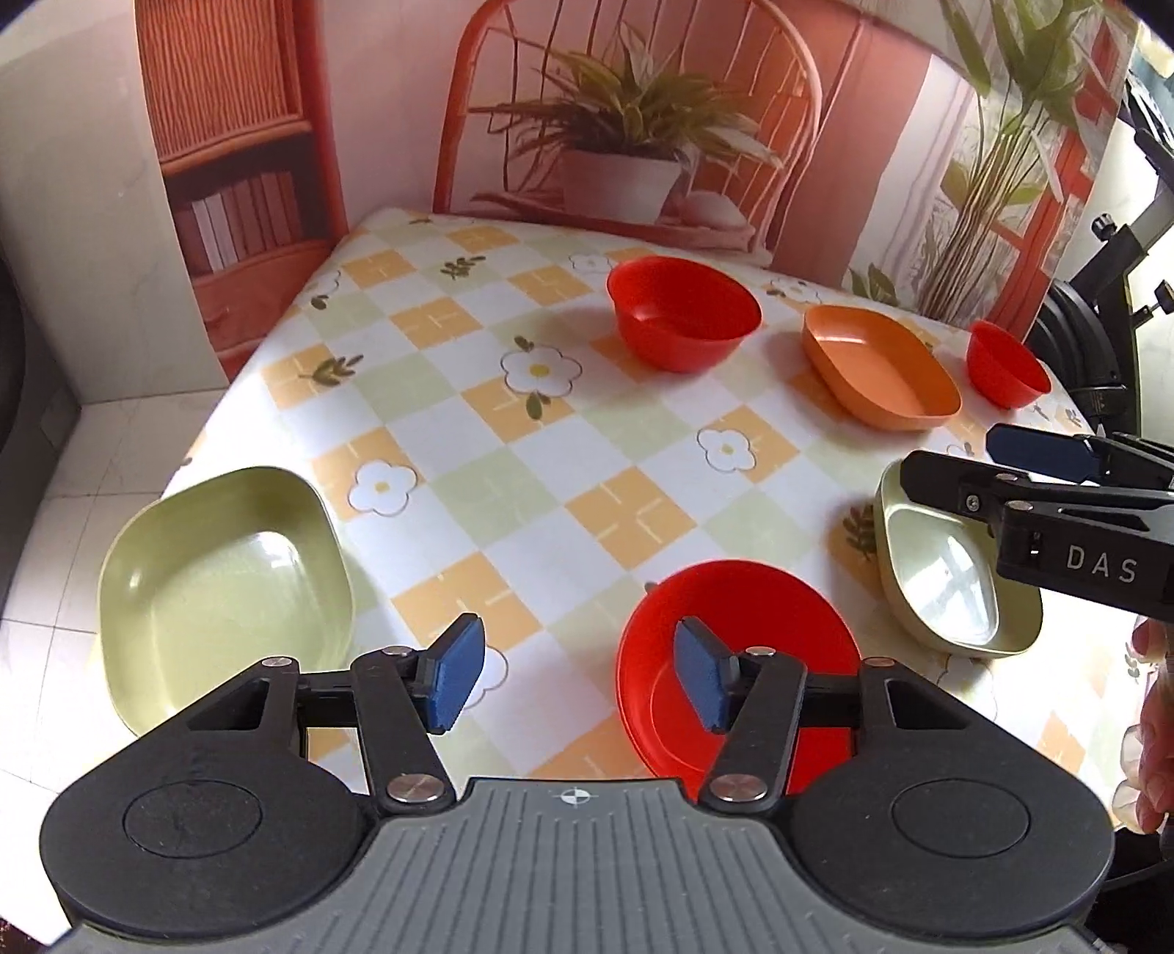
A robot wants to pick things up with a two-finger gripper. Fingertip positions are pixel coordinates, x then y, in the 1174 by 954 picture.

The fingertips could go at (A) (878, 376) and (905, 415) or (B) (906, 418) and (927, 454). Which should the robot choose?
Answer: B

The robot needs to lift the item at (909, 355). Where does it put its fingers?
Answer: [[914, 408], [966, 437]]

